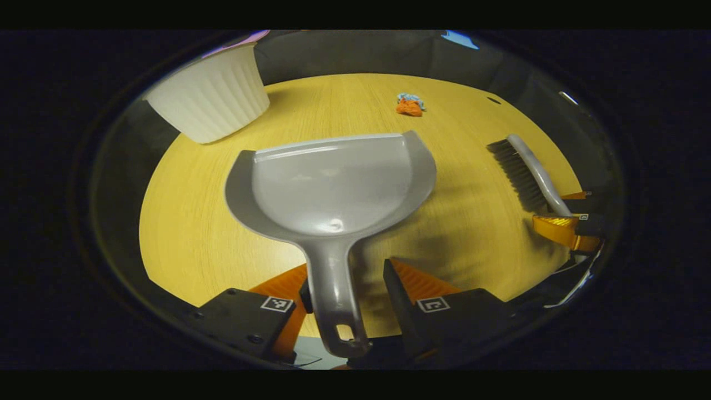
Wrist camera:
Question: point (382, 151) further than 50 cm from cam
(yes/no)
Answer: no

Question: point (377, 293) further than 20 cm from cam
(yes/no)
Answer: no

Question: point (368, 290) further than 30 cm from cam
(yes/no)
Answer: no

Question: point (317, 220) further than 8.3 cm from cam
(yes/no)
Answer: yes

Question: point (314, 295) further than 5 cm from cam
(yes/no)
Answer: yes

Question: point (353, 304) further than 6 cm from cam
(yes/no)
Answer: yes

